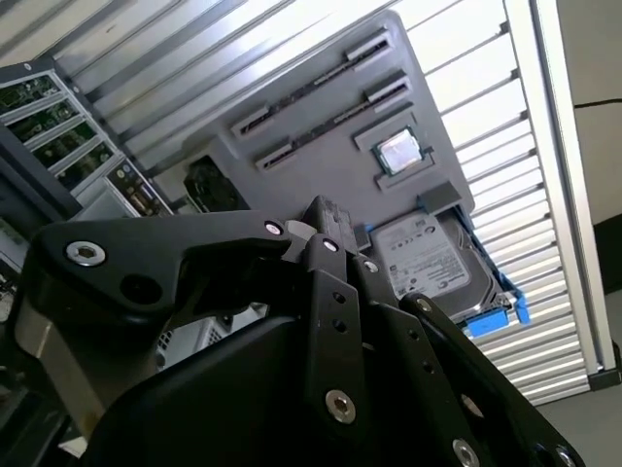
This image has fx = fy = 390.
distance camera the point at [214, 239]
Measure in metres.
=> Seen from the camera, the point at [214, 239] lies at a depth of 0.09 m.
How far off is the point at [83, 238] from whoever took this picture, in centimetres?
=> Seen from the camera, the point at [83, 238] lies at a depth of 7 cm.
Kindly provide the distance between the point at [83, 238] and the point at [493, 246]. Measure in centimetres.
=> As the crow flies, the point at [83, 238] to the point at [493, 246] is 43 cm.
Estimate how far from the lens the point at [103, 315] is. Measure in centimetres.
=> Along the camera's viewing axis, the point at [103, 315] is 7 cm out.
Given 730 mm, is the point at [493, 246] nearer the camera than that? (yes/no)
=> Yes
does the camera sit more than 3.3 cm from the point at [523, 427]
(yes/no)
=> Yes
